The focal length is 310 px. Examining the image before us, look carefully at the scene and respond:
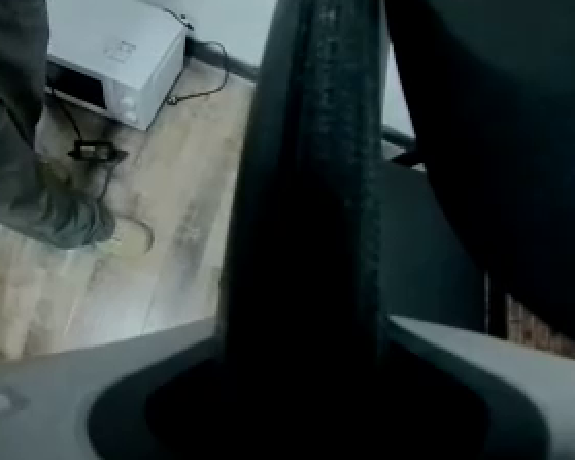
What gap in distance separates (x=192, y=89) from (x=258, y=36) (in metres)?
0.348

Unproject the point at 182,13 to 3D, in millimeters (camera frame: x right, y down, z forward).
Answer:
(-415, -776, 952)

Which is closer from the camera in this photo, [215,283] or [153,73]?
[153,73]

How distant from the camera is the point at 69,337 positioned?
88.5cm

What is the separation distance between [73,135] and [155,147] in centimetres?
30.5

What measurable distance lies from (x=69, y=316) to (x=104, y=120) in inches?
26.44

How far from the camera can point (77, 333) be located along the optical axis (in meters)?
0.896

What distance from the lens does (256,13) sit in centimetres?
91.1

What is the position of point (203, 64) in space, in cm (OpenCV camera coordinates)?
(-37.2, -67.4, 117.1)

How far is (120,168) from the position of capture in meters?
1.019

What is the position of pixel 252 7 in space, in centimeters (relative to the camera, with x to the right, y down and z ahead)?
(-13.8, -74.8, 88.7)

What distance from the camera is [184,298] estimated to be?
1022mm

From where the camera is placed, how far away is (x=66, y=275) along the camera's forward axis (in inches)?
35.90

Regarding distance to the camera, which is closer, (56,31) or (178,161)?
(56,31)

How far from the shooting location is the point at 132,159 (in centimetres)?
103.7

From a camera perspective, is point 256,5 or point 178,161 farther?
point 178,161

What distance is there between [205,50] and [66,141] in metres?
0.633

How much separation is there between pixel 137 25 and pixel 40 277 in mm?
852

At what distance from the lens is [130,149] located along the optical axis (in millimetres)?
1038

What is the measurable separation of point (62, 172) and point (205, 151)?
50.7cm

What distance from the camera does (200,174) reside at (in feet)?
3.642
